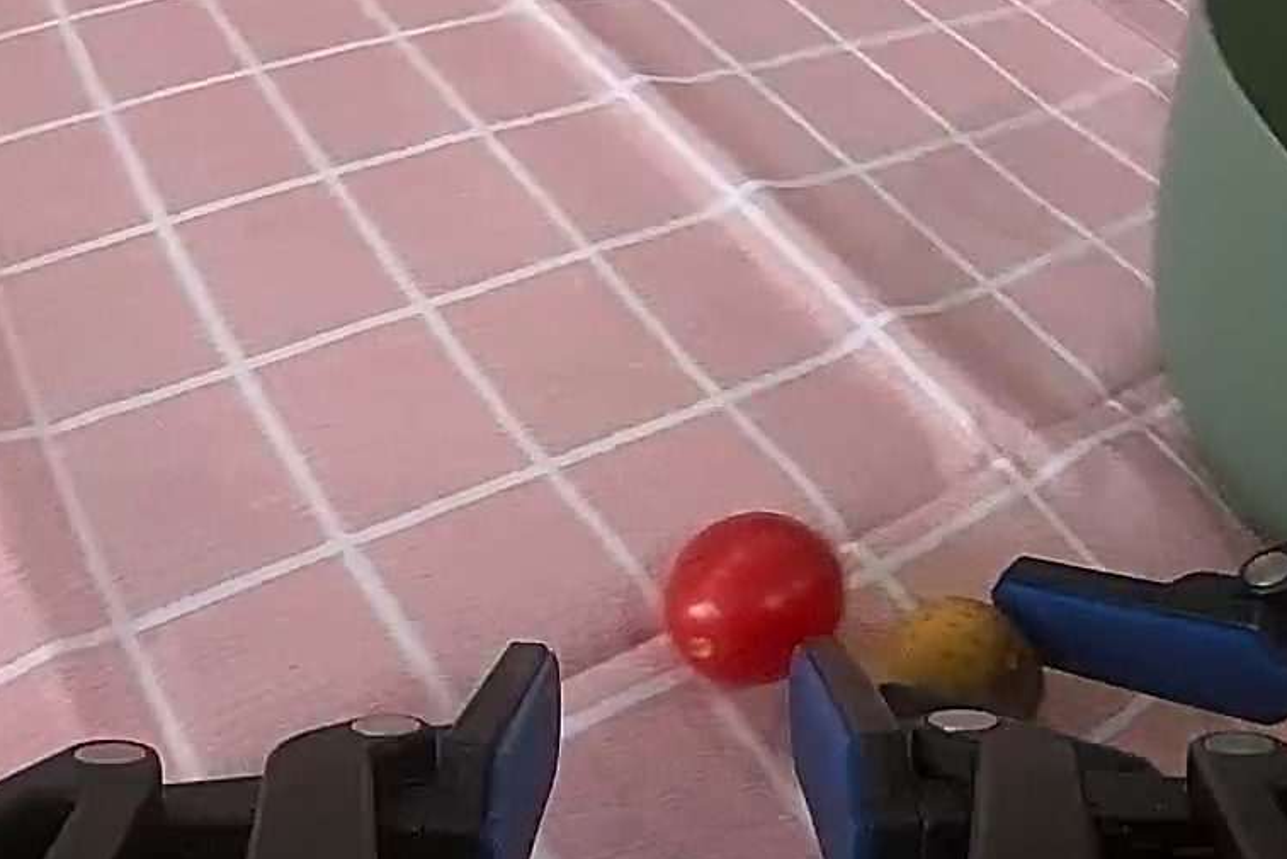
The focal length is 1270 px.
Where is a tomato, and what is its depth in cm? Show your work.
Location: (752, 599)
Opposite edges: (678, 659), (821, 534)
Apparent size = √((821 - 678)² + (659 - 534)²) = 190 px
Real size ≈ 2.9 cm
Depth = focal length × real size / apparent size = 1270 × 2.9 / 190 = 19.4 cm
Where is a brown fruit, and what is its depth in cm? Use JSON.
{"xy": [956, 655], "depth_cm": 17.8}
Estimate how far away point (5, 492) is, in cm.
19.4
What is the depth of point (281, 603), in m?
0.191
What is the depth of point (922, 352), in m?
0.253
